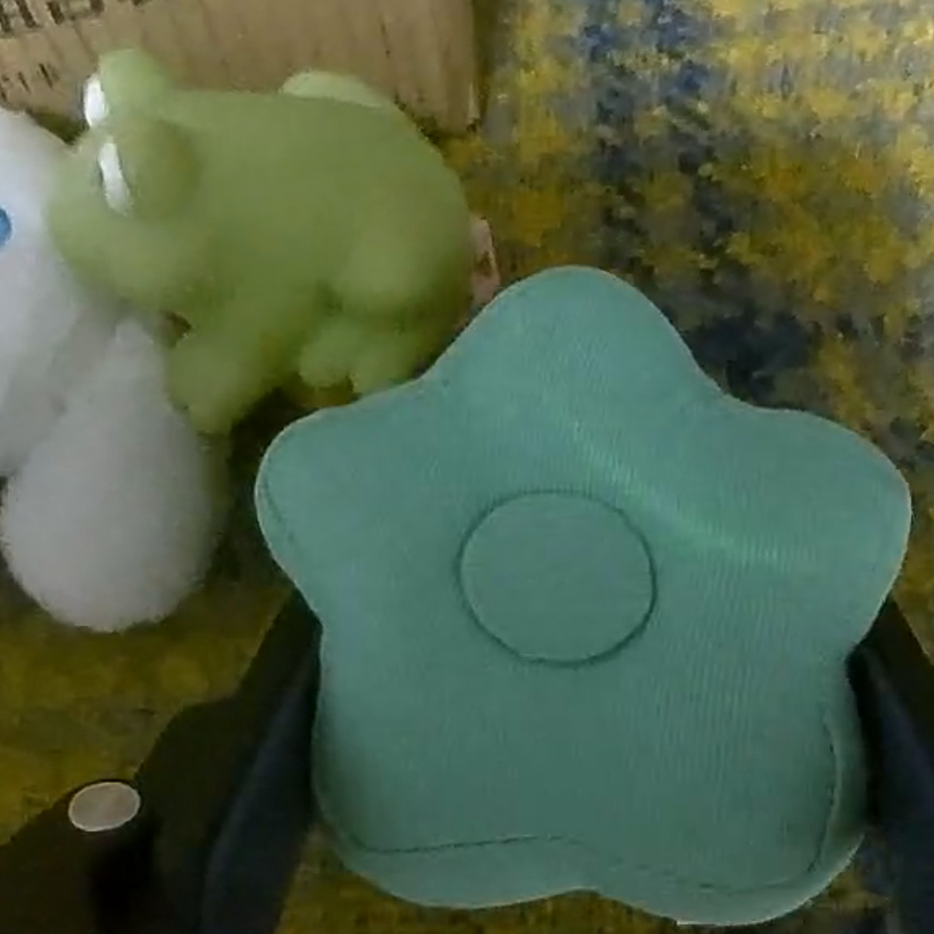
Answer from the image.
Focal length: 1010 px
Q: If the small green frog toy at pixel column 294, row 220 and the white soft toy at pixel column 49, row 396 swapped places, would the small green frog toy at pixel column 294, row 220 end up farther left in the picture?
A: yes
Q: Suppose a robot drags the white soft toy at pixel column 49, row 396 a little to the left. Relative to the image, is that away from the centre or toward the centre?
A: away from the centre
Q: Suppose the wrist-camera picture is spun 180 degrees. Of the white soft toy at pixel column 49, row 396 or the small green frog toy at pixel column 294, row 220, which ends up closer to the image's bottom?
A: the small green frog toy
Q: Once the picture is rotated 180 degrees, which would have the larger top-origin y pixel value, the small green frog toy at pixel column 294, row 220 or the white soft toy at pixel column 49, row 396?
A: the small green frog toy
